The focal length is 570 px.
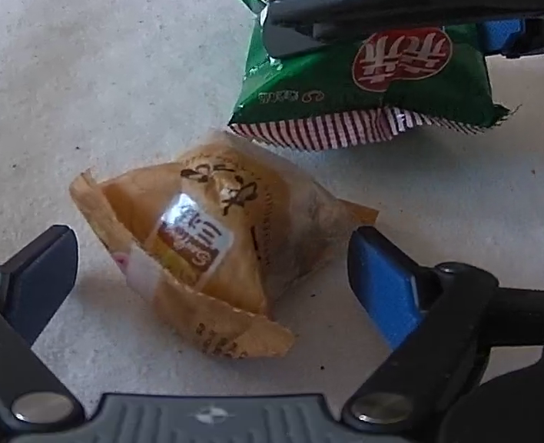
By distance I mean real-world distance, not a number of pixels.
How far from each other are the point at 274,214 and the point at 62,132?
4.12 inches

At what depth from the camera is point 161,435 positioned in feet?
0.21

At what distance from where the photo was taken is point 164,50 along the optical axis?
246mm

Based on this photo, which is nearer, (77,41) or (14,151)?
(14,151)

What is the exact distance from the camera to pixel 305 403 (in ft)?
0.23

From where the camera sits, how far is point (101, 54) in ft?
0.78

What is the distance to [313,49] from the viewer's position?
0.531ft

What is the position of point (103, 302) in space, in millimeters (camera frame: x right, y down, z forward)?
(-48, 25, 160)

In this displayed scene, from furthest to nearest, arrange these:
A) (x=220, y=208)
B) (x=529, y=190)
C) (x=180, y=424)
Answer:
(x=529, y=190)
(x=220, y=208)
(x=180, y=424)

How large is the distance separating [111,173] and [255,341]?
0.09 metres

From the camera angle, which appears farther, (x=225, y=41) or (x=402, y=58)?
(x=225, y=41)

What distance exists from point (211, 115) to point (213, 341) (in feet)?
0.37

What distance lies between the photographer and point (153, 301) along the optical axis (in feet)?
0.47

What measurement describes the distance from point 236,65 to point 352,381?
0.494ft

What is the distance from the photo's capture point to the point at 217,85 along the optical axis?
0.23 m

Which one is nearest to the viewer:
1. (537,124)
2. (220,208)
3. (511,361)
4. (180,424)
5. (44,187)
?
(180,424)

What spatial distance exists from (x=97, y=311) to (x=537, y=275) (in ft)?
0.49

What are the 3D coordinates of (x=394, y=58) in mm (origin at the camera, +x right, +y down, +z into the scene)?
(40, -50, 173)

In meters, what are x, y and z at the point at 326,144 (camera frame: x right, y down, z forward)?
(0.019, -0.026, 0.193)

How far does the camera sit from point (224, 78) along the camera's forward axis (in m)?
0.24

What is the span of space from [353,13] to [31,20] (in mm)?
201

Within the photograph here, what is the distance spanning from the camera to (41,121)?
20.3cm

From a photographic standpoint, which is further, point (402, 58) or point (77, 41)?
point (77, 41)
